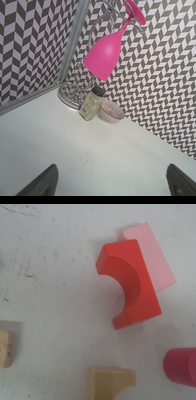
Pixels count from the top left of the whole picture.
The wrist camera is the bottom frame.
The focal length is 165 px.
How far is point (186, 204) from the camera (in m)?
0.191
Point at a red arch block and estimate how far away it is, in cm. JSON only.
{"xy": [130, 284], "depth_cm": 14.0}
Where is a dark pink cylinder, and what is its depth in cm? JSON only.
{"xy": [192, 368], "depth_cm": 12.3}
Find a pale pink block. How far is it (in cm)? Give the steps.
Position in the image: (150, 255)
Opposite edges: (131, 227), (162, 289)
Span in pixels = √((162 - 131)² + (289 - 227)²) = 69 px
Real span ≈ 6.2 cm
Distance = focal length × real span / span in pixels = 165 × 6.2 / 69 = 14.8 cm
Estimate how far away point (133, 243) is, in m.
0.133
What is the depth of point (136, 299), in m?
0.129
